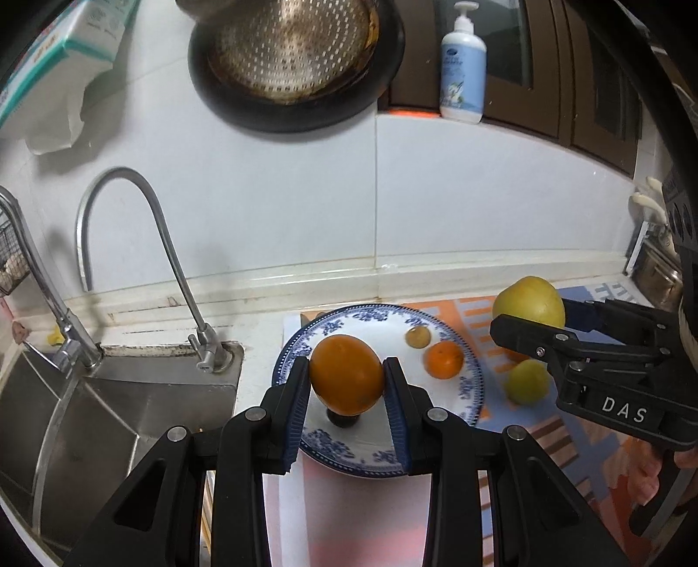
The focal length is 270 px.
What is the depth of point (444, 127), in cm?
25.4
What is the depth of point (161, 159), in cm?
23.3
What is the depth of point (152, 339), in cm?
32.5
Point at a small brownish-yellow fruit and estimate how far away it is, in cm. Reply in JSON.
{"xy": [418, 337], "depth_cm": 29.1}
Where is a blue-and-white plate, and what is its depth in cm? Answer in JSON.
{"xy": [473, 386], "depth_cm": 24.0}
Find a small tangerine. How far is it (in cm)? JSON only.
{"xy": [444, 359], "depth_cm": 24.6}
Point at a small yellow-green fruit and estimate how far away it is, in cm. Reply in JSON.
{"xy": [527, 382], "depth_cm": 21.0}
